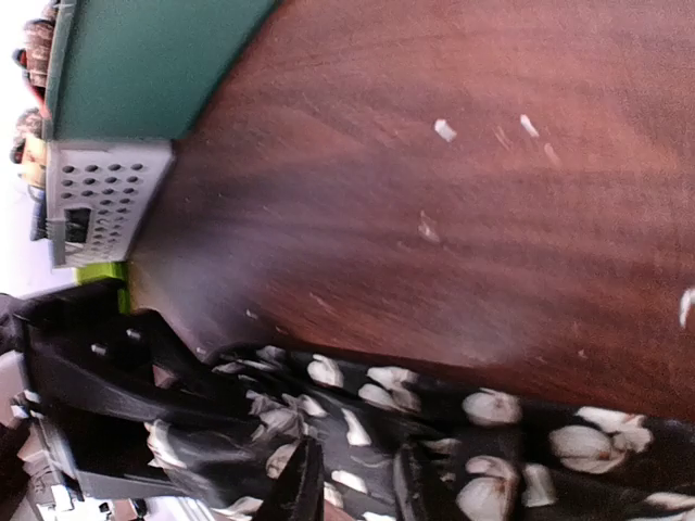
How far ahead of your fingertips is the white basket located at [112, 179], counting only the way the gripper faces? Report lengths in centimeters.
approximately 14.2 cm
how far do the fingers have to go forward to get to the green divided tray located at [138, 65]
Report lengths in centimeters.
approximately 8.0 cm
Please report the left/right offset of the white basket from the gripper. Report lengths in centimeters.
15.9 cm left
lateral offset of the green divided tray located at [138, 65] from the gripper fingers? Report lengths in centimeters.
9.1 cm left
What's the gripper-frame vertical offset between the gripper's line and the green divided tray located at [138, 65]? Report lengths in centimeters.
11.2 cm up
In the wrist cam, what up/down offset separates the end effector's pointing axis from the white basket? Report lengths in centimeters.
5.3 cm up
